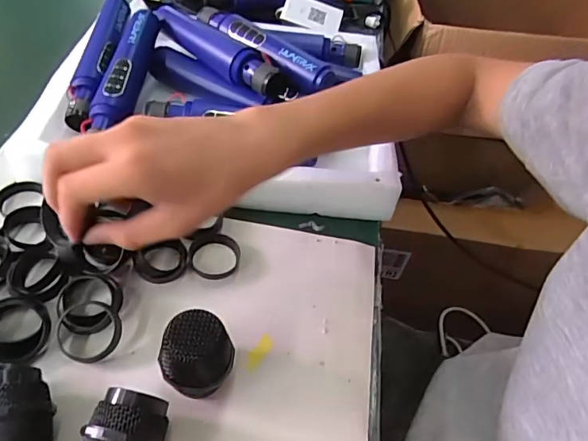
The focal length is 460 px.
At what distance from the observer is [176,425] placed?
0.987ft

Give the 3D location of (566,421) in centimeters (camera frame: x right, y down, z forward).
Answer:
(18.8, 13.9, 32.4)

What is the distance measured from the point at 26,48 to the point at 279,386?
85.9cm

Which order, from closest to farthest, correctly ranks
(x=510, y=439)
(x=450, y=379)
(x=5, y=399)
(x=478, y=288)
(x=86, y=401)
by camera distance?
1. (x=5, y=399)
2. (x=86, y=401)
3. (x=510, y=439)
4. (x=450, y=379)
5. (x=478, y=288)

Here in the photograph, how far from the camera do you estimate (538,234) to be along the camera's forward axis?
77.7 centimetres

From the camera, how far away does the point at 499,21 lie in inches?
42.93

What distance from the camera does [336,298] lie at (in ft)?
1.27

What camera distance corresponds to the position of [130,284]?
1.226 feet

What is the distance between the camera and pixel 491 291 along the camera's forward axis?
0.76m

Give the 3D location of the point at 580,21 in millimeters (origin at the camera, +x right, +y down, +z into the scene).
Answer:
(654, -454, 1073)

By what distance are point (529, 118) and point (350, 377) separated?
0.767 feet

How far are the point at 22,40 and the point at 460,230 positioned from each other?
885 mm

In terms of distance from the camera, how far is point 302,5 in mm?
630

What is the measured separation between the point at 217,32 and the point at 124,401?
0.39 metres

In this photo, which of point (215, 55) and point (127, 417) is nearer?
point (127, 417)

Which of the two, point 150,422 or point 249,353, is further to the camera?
point 249,353

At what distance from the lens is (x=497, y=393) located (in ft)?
1.41

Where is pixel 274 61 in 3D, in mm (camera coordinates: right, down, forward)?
(-20, -163, 473)

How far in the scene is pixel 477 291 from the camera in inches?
30.26

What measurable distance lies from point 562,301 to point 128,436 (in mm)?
293

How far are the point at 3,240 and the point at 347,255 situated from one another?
11.24 inches

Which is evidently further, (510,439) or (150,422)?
(510,439)

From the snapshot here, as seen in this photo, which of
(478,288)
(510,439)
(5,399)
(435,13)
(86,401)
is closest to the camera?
(5,399)
